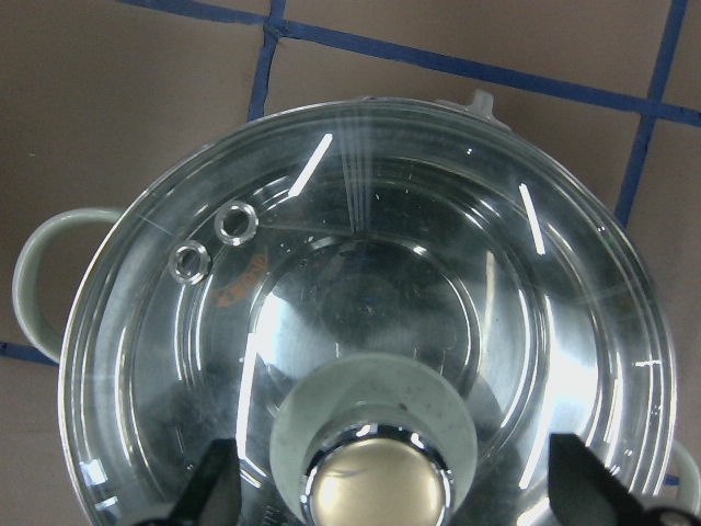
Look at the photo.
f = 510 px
(1) By how much, and which way, is the pot at pixel [366, 282] off to the side of the gripper? A rough figure will do.
Solution: 6 mm left
(2) how far ahead along the gripper direction is the pot at pixel [366, 282]
A rough figure will do.
Solution: 83 mm
(3) Up or down, going by the wrist camera, to point the end effector at the pot at pixel [366, 282]?
Solution: Up
